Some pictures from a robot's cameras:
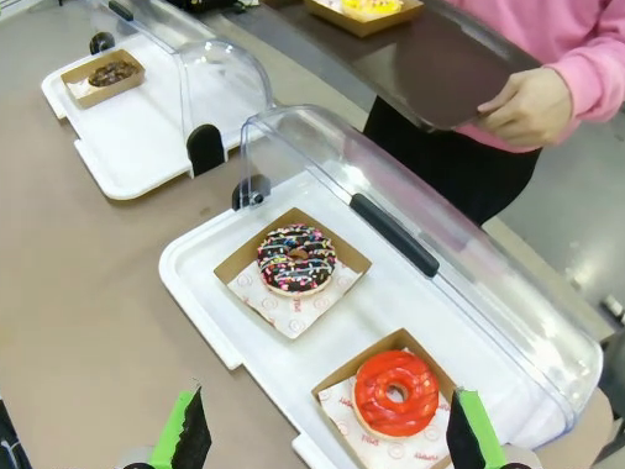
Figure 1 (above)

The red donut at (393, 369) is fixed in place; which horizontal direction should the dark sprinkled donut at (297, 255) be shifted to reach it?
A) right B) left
A
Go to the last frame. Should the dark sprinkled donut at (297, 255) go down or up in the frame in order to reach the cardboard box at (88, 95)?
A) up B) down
A
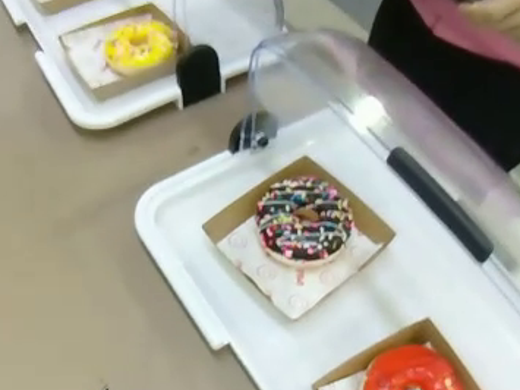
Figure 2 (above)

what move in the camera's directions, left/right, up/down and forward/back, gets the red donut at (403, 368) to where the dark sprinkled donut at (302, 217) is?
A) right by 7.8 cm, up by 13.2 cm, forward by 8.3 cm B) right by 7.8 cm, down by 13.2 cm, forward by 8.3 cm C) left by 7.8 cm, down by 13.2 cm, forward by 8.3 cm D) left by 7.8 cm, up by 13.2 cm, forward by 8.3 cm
D
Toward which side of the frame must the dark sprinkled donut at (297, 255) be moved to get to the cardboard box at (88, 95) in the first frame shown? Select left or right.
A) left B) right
A
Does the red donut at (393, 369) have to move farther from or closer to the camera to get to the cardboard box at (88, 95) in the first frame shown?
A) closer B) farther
B
